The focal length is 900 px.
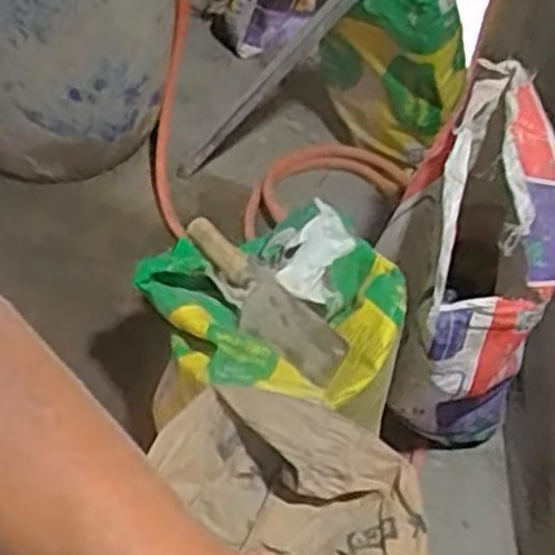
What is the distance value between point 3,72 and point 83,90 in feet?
0.388

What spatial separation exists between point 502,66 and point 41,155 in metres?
0.789

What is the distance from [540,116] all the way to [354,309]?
31.7 centimetres

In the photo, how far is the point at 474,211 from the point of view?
1.296m

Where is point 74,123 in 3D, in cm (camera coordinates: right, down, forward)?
(-32.2, -24.4, 142.9)

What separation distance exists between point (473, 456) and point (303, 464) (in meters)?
0.549

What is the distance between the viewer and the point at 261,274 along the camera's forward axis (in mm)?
1123

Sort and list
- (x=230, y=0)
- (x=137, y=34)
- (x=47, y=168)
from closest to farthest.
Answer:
(x=137, y=34) → (x=47, y=168) → (x=230, y=0)

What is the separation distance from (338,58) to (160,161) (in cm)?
36.0

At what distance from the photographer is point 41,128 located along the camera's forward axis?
1.433 m

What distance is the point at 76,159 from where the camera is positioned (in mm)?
1536

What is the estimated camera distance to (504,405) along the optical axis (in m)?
1.319

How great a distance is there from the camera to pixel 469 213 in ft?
4.279

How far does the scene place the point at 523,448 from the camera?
51.52 inches

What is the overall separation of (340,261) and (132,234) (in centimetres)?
57.7

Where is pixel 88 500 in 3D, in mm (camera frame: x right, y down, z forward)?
(-66, 78, 311)

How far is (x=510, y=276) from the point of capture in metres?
1.023

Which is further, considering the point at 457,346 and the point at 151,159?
the point at 151,159

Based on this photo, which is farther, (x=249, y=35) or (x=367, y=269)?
(x=249, y=35)

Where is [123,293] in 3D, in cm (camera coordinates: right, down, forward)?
(-26.6, 2.8, 154.5)

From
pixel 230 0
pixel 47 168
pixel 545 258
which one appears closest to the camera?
pixel 545 258

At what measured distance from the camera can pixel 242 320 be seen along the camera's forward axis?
3.649ft

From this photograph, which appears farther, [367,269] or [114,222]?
[114,222]
